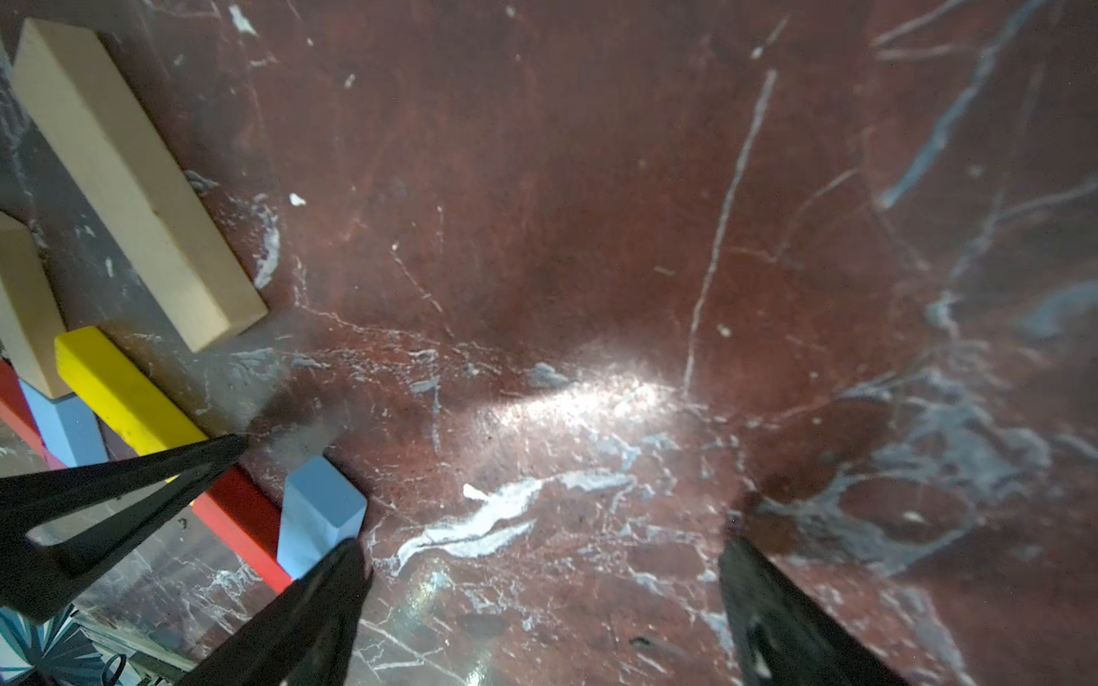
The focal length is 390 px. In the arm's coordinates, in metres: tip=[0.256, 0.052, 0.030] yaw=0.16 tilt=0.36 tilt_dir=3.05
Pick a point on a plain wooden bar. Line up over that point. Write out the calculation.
Plain wooden bar: pixel (86, 110)
Where the gripper would land: (569, 489)
Offset right in the image: about -0.141 m
Offset up in the image: about 0.098 m
Image right, in the arm's axes = (cos(yaw), sin(yaw)) = (cos(0.16), sin(0.16)) = (0.987, 0.159)
Image up, in the arm's axes = (-sin(yaw), cos(yaw)) = (-0.159, 0.987)
Move = offset right * image right + offset up * image up = -0.141 * (0.987, 0.159) + 0.098 * (-0.159, 0.987) = (-0.155, 0.074) m
New position = tip + move = (0.256, 0.052) + (-0.155, 0.074) = (0.101, 0.126) m
Length of the move = sqrt((-0.155)^2 + 0.074^2) = 0.172 m
Already lined up (within 0.02 m)? 0.172 >= 0.02, so no
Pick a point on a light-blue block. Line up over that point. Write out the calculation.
Light-blue block: pixel (322, 501)
Where the gripper would land: (569, 489)
Offset right in the image: about -0.095 m
Offset up in the image: about -0.027 m
Image right, in the arm's axes = (cos(yaw), sin(yaw)) = (cos(0.16), sin(0.16)) = (0.987, 0.159)
Image up, in the arm's axes = (-sin(yaw), cos(yaw)) = (-0.159, 0.987)
Move = offset right * image right + offset up * image up = -0.095 * (0.987, 0.159) + (-0.027) * (-0.159, 0.987) = (-0.089, -0.042) m
New position = tip + move = (0.256, 0.052) + (-0.089, -0.042) = (0.167, 0.010) m
Length of the move = sqrt((-0.089)^2 + (-0.042)^2) = 0.098 m
Already lined up (within 0.02 m)? 0.098 >= 0.02, so no
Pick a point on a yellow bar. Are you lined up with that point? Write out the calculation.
Yellow bar: pixel (131, 406)
Where the gripper would land: (569, 489)
Offset right in the image: about -0.205 m
Offset up in the image: about -0.011 m (as if seen from straight overhead; perspective puts the point's pixel above the landing spot)
Image right, in the arm's axes = (cos(yaw), sin(yaw)) = (cos(0.16), sin(0.16)) = (0.987, 0.159)
Image up, in the arm's axes = (-sin(yaw), cos(yaw)) = (-0.159, 0.987)
Move = offset right * image right + offset up * image up = -0.205 * (0.987, 0.159) + (-0.011) * (-0.159, 0.987) = (-0.201, -0.043) m
New position = tip + move = (0.256, 0.052) + (-0.201, -0.043) = (0.055, 0.009) m
Length of the move = sqrt((-0.201)^2 + (-0.043)^2) = 0.206 m
Lined up (within 0.02 m)? 0.206 >= 0.02, so no
